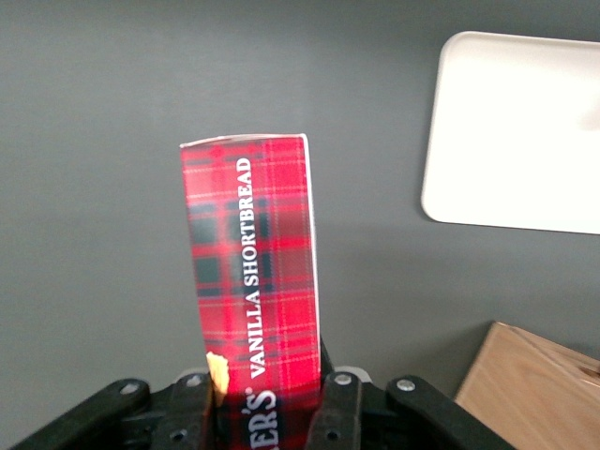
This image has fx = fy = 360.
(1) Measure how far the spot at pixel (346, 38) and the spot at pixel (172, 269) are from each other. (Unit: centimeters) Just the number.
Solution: 42.3
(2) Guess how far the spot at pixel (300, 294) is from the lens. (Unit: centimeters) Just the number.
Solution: 11.3
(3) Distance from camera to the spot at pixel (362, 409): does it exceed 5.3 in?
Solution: No
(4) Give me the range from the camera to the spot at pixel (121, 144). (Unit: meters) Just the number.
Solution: 0.525
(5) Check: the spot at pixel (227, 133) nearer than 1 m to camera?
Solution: Yes
